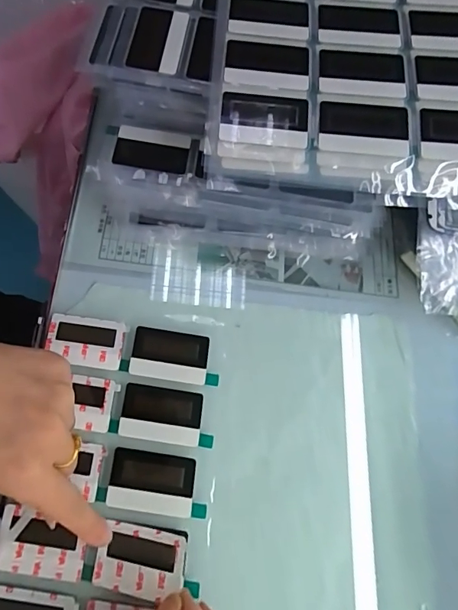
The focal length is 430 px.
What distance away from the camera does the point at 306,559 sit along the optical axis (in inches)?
11.90

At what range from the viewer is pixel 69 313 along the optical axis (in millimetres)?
305

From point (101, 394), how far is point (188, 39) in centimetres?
25.4

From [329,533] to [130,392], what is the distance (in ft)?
0.507

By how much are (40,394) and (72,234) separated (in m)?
0.142

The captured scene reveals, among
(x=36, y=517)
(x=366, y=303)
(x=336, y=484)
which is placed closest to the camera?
(x=36, y=517)

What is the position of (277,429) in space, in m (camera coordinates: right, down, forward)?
(0.032, 0.084, 0.320)

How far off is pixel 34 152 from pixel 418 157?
0.488 metres

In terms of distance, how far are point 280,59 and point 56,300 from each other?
0.757ft

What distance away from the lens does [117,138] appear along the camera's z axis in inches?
11.54

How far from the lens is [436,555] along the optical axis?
32.2cm

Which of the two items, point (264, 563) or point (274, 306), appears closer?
point (264, 563)

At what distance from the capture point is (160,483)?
29.3cm

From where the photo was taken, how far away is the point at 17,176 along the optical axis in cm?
72.0

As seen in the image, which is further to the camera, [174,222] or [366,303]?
[366,303]

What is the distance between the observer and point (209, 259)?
0.334 metres

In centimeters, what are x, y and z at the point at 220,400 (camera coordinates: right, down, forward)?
(-0.8, 6.5, 31.4)

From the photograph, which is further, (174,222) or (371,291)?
(371,291)

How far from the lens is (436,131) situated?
0.268m

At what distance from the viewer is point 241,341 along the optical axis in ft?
1.079

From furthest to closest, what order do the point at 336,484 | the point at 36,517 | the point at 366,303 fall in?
the point at 366,303, the point at 336,484, the point at 36,517

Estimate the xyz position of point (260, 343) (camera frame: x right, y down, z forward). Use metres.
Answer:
(0.022, 0.027, 0.332)

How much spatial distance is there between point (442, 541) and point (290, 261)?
207 mm
